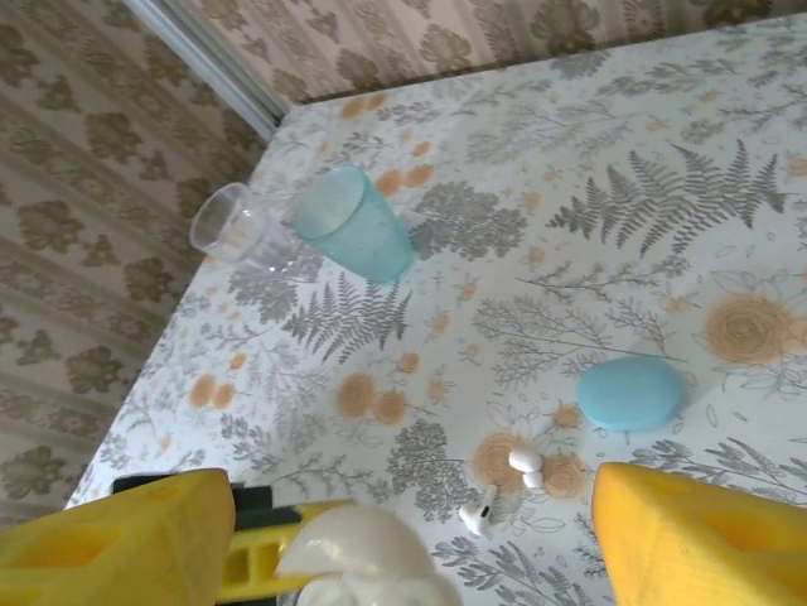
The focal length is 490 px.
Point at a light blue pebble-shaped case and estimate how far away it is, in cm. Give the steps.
Location: (631, 392)
Edges: (631, 356), (631, 431)
Apparent span = 431 - 356 = 75 px
Physical span ≈ 4.4 cm
Distance from the camera = focal length * physical span / apparent span = 490 * 4.4 / 75 = 28.7 cm
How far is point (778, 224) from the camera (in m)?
0.313
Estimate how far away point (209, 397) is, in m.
0.535
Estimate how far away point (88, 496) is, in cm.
56.9
